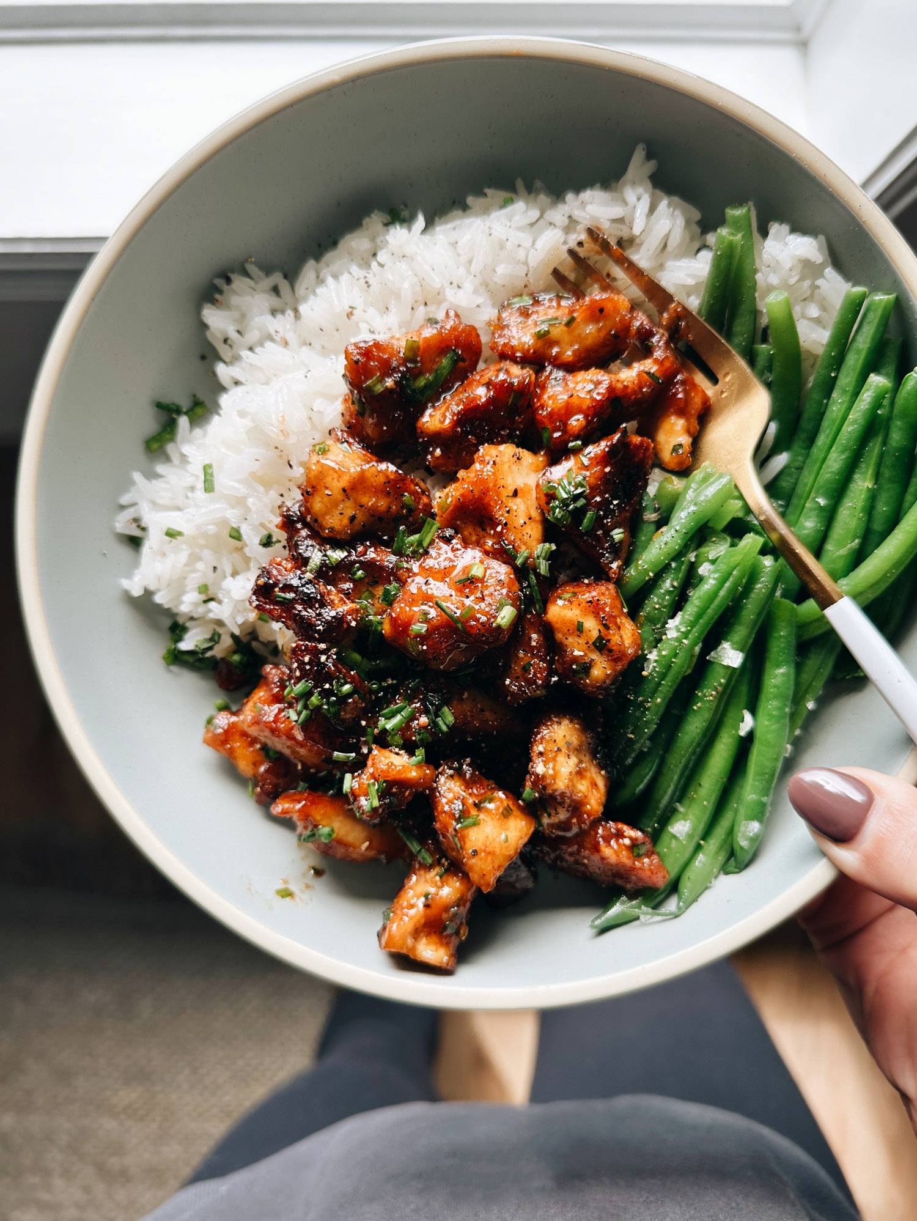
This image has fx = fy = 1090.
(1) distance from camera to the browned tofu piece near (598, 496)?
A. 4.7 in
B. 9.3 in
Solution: B
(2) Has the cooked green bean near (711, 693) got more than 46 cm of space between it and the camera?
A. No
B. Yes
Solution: A
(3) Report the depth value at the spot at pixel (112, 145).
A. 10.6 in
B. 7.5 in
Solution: A
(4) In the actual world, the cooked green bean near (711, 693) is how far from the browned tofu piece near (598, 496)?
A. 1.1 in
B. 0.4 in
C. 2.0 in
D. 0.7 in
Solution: C
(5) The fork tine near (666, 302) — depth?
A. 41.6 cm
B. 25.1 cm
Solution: B
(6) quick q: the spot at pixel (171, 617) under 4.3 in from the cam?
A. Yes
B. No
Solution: B
